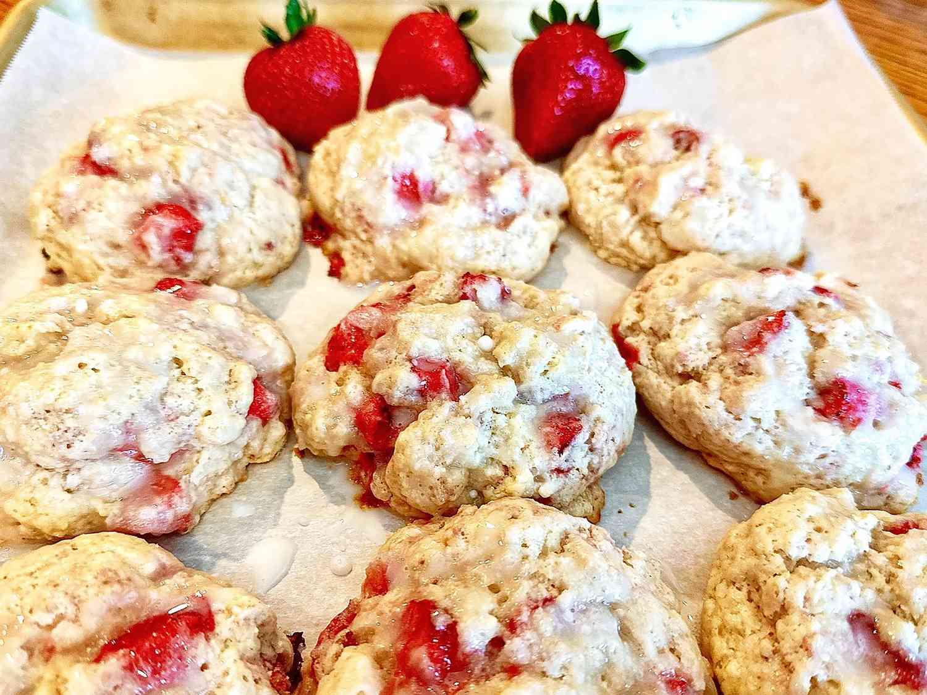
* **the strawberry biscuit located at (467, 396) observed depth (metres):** 0.24
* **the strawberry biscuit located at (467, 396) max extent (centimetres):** 8
